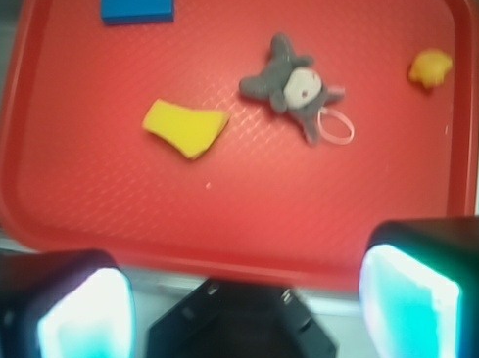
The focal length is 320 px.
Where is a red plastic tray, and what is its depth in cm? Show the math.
Location: (275, 209)
Endpoints: (9, 70), (477, 137)
Size in pixels = sqrt((477 - 9)**2 + (137 - 70)**2) = 473 px
Actual size ~ 41.0 cm
Depth = focal length * actual size / size in pixels = 320 * 41.0 / 473 = 27.7 cm
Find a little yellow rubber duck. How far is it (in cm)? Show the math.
Location: (432, 66)
Endpoints: (422, 85), (440, 50)
Size in pixels = sqrt((440 - 422)**2 + (85 - 50)**2) = 39 px
Actual size ~ 3.4 cm
Depth = focal length * actual size / size in pixels = 320 * 3.4 / 39 = 27.9 cm
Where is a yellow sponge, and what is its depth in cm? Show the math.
Location: (190, 129)
Endpoints: (156, 101), (213, 140)
Size in pixels = sqrt((213 - 156)**2 + (140 - 101)**2) = 69 px
Actual size ~ 5.8 cm
Depth = focal length * actual size / size in pixels = 320 * 5.8 / 69 = 26.9 cm
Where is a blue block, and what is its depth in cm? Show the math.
Location: (149, 2)
Endpoints: (101, 6), (173, 2)
Size in pixels = sqrt((173 - 101)**2 + (6 - 2)**2) = 72 px
Actual size ~ 6.3 cm
Depth = focal length * actual size / size in pixels = 320 * 6.3 / 72 = 28.0 cm
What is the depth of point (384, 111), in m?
0.287
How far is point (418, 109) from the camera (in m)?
0.289
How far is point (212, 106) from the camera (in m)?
0.279
